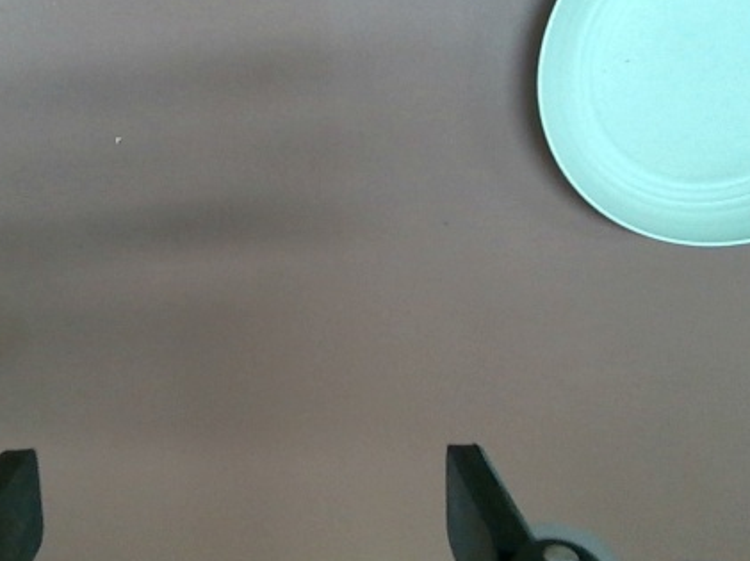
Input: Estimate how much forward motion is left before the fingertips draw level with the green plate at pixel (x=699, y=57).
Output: 10.7in
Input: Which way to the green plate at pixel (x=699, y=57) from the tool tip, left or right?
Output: right
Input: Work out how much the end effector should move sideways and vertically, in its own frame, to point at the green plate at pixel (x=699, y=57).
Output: 10.5in right, 4.8in up
